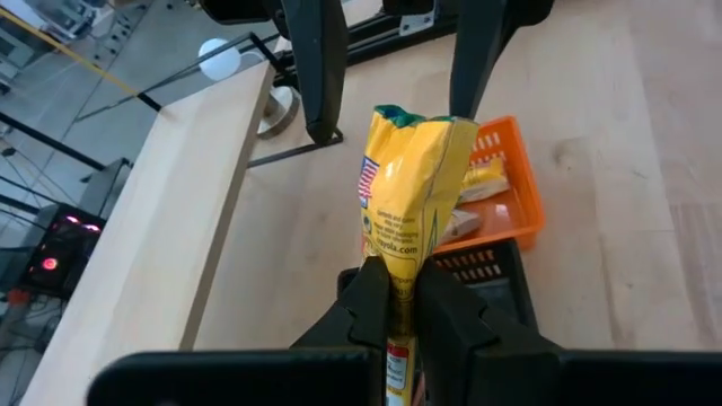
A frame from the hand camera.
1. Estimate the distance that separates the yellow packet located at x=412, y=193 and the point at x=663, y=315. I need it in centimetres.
27 cm
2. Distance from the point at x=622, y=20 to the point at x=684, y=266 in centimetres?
26 cm
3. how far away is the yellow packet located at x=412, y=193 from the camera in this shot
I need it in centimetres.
8 cm
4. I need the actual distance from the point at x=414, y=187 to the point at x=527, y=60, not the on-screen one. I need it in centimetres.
40 cm
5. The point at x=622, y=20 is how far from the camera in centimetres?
37 cm
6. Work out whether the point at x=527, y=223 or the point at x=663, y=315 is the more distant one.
the point at x=527, y=223
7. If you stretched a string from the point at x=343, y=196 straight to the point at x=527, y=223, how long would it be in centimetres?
21 cm
